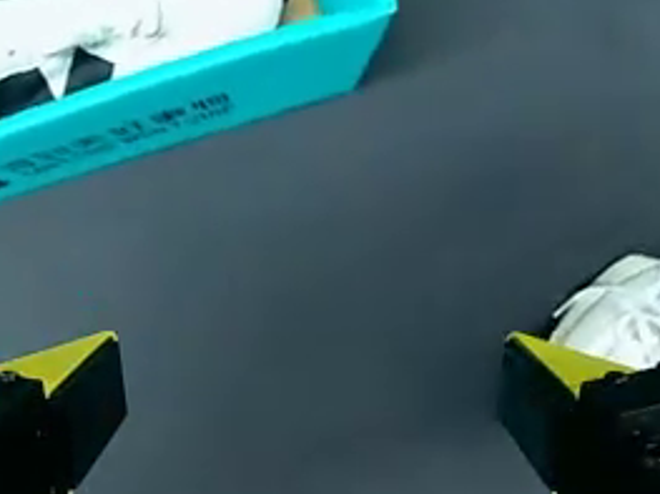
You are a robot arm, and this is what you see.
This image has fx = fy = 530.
For this image, determine the depth of the spot at (397, 86). Round it. 36 cm
From the camera, how far is the spot at (124, 176)? Round it. 34 cm
The spot at (520, 482) is how far from the camera? Round it. 38 cm
Is the spot at (565, 377) further back in the scene than the spot at (204, 196)? Reply YES or NO. NO
Depth check: is the spot at (176, 3) in front of the spot at (156, 470) from the camera's point of view? Reply YES or NO. YES
